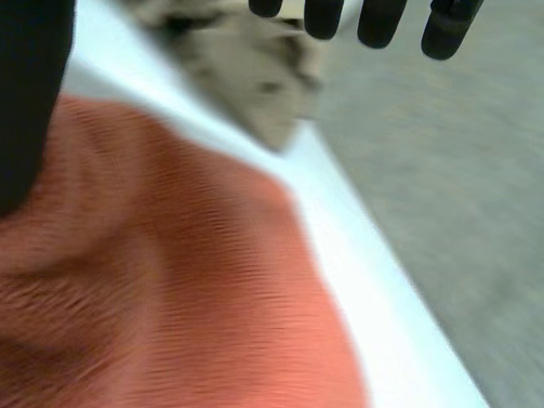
Input: camera to the point at x=254, y=160 distance pls
Answer in inches.
Output: About 19.6in
Input: how far the point at x=521, y=280 from the point at x=254, y=160
Answer in inches.
Output: About 16.4in
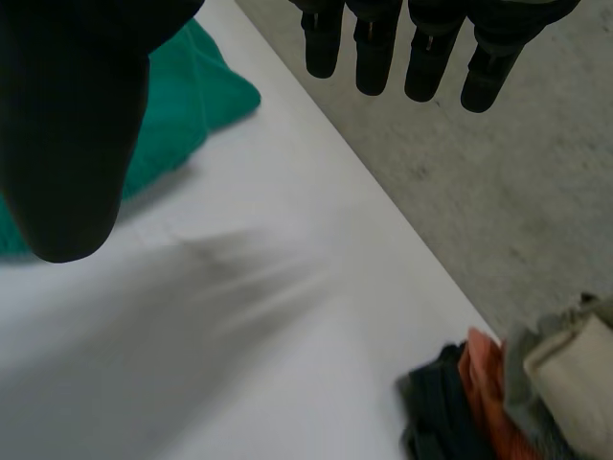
Input: camera to the point at x=354, y=347 distance pls
Answer in inches.
Output: About 12.4in
Input: how far the point at x=556, y=440 from the point at x=563, y=180
Answer in inches.
Output: About 18.7in
